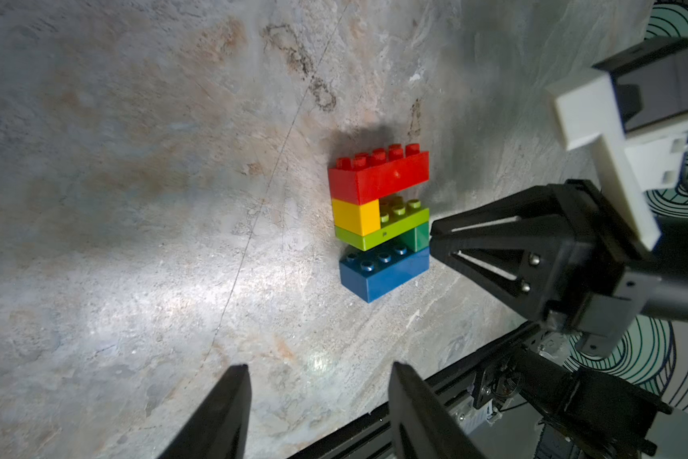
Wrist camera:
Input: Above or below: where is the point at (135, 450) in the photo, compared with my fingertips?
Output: In the photo, the point at (135, 450) is below the fingertips.
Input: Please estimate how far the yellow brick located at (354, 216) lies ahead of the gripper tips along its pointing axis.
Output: 9.4 centimeters or so.
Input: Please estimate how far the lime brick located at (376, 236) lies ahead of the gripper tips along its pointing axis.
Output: 9.3 centimeters or so.
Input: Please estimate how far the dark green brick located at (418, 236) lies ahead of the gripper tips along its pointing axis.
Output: 11.1 centimeters or so.
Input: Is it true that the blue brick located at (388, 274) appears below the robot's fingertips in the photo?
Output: No.
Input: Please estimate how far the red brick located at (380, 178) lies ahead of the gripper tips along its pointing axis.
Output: 10.1 centimeters or so.
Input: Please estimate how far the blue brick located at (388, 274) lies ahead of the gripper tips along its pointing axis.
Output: 9.3 centimeters or so.
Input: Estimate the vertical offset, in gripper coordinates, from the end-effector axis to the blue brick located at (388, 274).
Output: Move the gripper 2.8 centimeters down.
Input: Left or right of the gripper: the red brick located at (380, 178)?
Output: Confirmed: right.
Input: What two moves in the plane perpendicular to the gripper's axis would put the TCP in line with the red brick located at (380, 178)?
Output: Shift 3.9 centimeters right and 3.6 centimeters up.
